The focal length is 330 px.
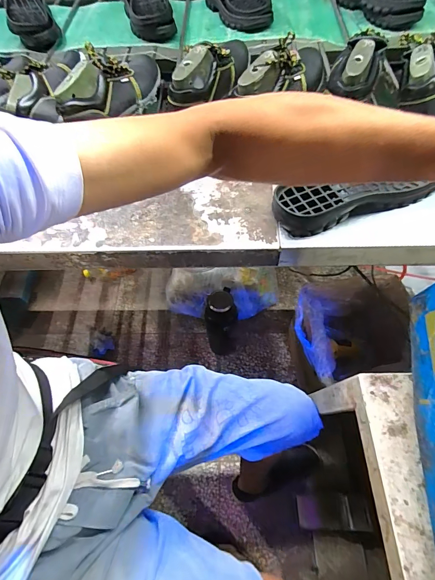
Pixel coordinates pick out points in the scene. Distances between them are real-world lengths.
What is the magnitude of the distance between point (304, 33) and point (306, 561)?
52.96 inches

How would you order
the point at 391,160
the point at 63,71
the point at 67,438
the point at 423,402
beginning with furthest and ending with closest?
the point at 63,71 > the point at 67,438 > the point at 423,402 > the point at 391,160

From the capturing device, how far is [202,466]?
3.169 ft

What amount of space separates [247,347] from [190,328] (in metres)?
0.211

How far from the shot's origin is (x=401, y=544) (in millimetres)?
348

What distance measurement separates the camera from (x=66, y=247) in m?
0.480

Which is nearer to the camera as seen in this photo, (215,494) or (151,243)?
(151,243)

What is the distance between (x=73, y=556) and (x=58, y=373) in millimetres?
244

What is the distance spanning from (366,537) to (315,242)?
0.805 m

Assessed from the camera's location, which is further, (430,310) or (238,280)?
(238,280)

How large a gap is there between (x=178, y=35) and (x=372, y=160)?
0.885 metres

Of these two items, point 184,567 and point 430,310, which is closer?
point 430,310

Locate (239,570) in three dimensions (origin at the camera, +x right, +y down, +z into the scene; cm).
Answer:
(3.0, 39.0, 47.5)

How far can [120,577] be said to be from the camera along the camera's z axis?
0.427 metres

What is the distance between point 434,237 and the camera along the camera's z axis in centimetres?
50.9

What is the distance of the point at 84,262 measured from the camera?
0.500 metres

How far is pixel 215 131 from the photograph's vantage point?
10.74 inches

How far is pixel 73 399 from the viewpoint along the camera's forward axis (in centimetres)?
46.9

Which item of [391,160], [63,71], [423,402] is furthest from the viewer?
[63,71]

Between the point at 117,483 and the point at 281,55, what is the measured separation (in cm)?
72.1

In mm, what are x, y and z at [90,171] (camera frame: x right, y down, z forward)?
(-85, -80, 215)

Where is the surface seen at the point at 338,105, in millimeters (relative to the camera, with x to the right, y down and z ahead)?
(97, -149, 259)

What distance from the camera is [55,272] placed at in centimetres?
129.7
